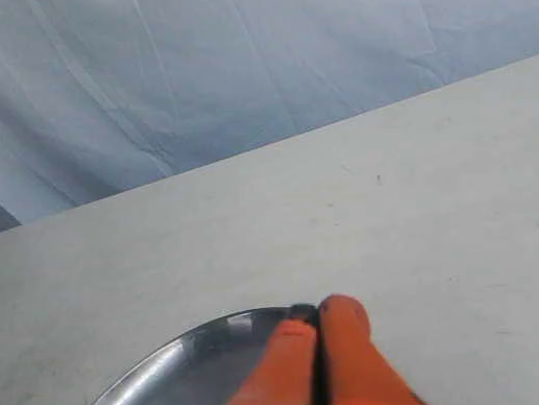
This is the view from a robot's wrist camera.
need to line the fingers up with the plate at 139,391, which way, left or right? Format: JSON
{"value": "left"}
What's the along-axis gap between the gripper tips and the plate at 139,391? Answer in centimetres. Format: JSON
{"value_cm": 23}
